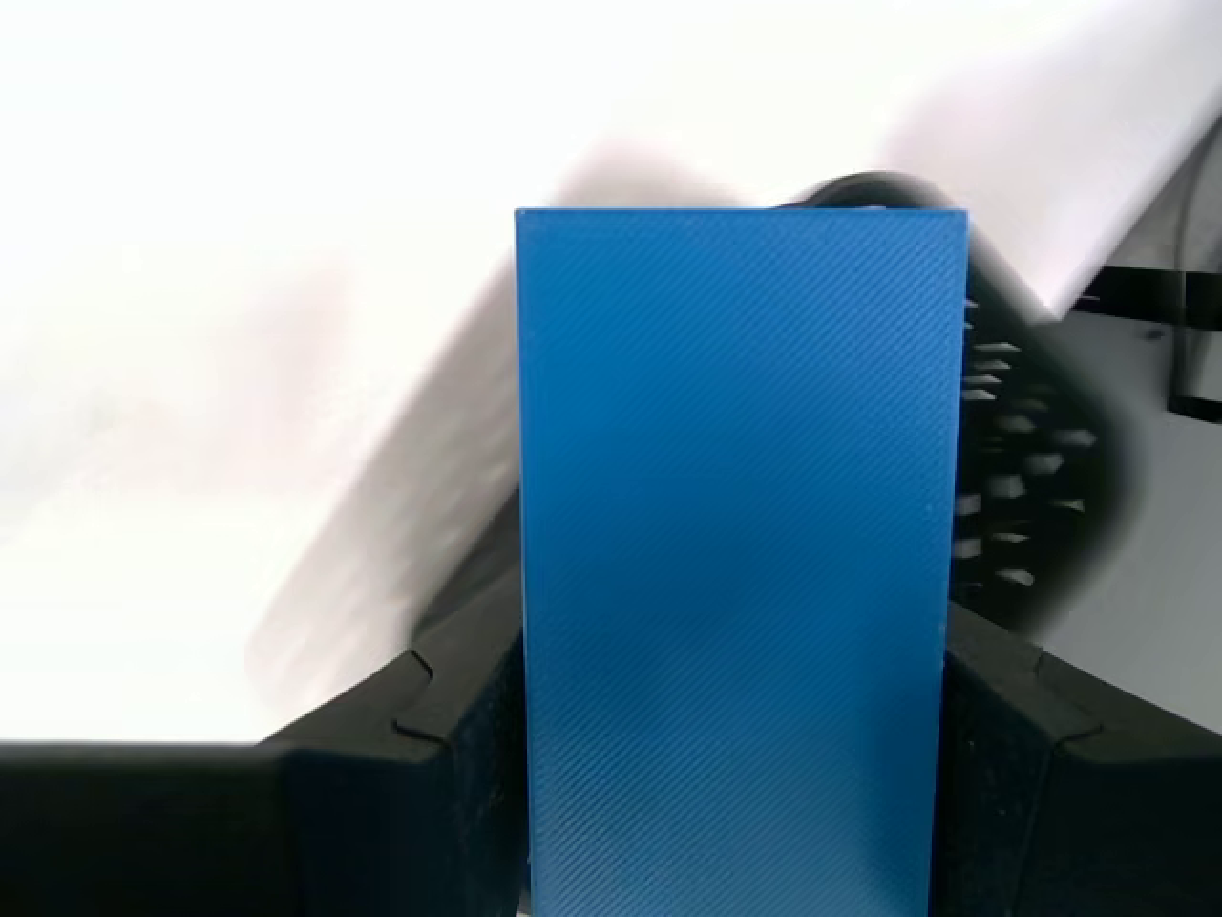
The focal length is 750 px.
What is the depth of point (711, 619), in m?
0.07
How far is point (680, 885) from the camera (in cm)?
7.6
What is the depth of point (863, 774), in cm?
7.3
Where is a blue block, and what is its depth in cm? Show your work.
Pixel: (739, 373)
Endpoints: (524, 563), (948, 563)
Span in the image = 948 − 524 = 424 px
Actual span ≈ 4.0 cm
Depth = focal length × actual span ÷ span in the image = 750 × 4.0 ÷ 424 = 7.1 cm
